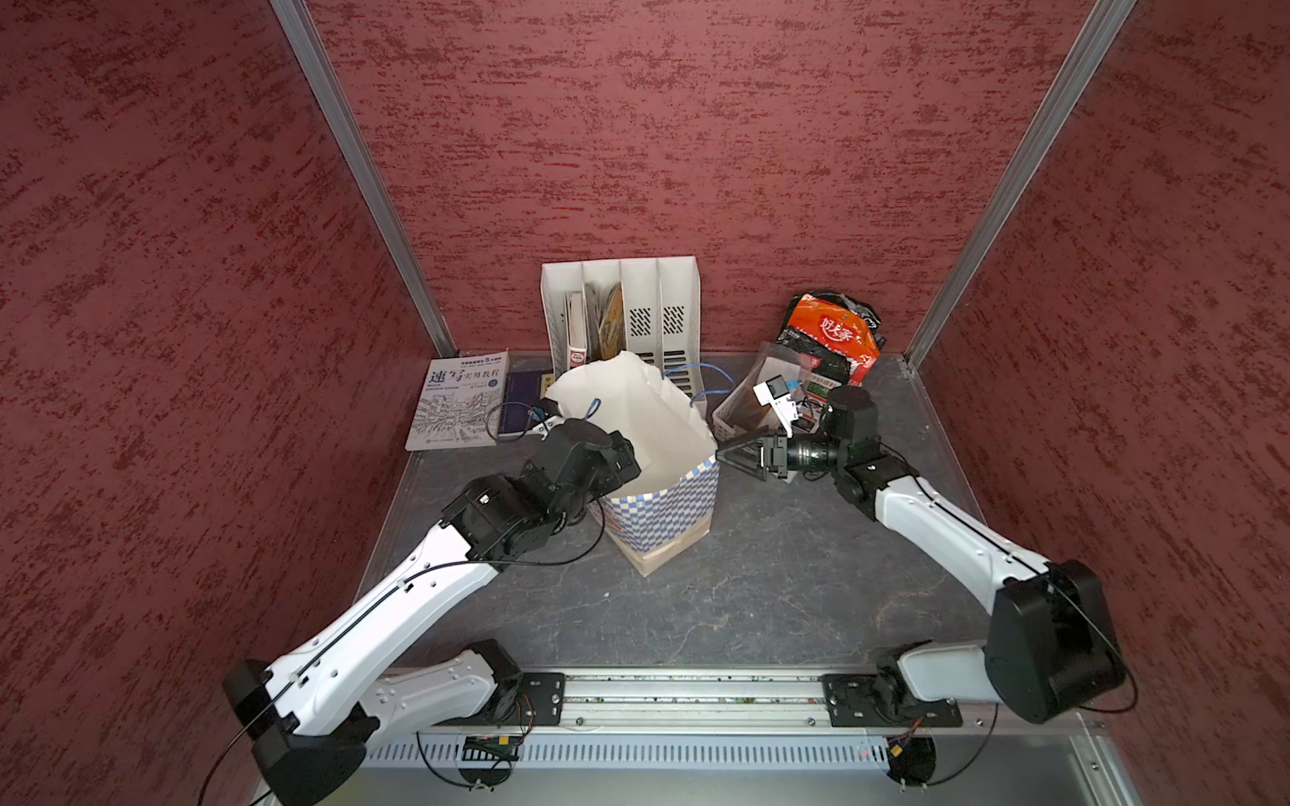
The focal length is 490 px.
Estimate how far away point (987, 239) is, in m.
0.995
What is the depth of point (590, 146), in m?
0.870
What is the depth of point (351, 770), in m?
0.439
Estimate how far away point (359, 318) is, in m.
0.906
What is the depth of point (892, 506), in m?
0.585
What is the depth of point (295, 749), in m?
0.365
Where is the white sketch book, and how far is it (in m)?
(461, 400), 1.117 m
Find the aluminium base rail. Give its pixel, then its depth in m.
(591, 701), 0.766 m
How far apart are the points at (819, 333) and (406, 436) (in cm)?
91.5
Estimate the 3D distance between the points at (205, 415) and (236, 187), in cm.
30.3
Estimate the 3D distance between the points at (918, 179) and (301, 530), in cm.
122.6
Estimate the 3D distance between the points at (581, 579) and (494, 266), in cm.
68.7
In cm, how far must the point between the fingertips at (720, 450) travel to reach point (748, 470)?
7.8
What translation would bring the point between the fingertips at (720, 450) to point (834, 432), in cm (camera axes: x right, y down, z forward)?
14.8, -3.3, -8.0
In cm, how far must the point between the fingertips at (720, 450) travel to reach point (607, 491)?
21.0
